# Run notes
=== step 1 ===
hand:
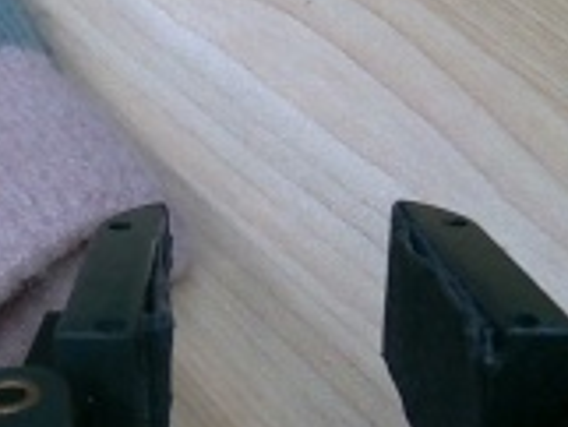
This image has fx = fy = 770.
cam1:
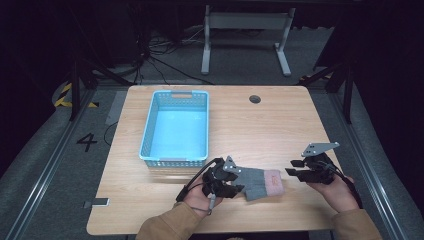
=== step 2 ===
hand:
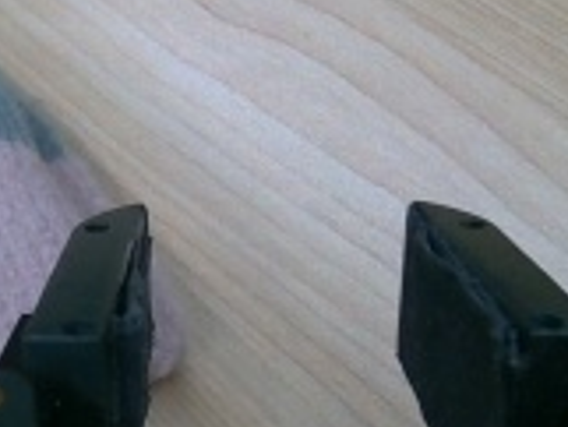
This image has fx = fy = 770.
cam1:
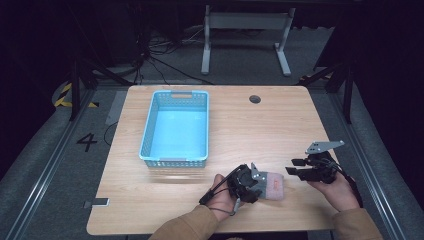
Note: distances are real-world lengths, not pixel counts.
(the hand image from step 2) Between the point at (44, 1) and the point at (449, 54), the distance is 10.7 cm.
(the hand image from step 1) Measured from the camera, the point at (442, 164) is 17.9 cm away.
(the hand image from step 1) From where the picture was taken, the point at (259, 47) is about 18.5 cm away.
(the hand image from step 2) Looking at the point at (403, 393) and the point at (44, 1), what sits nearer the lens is the point at (403, 393).
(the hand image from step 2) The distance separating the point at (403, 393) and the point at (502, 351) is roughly 9.1 cm.
